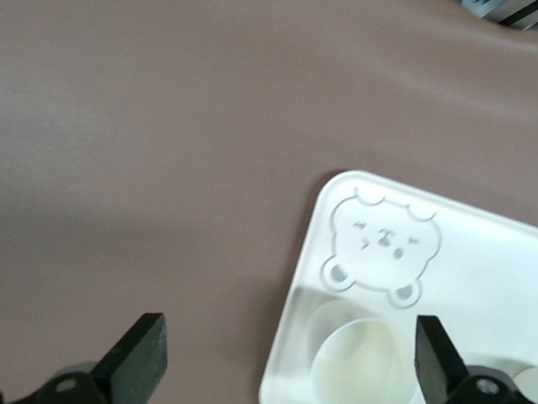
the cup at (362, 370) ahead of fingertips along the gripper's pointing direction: 17.9 centimetres
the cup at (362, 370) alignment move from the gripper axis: 4.8 centimetres right, 11.5 centimetres down
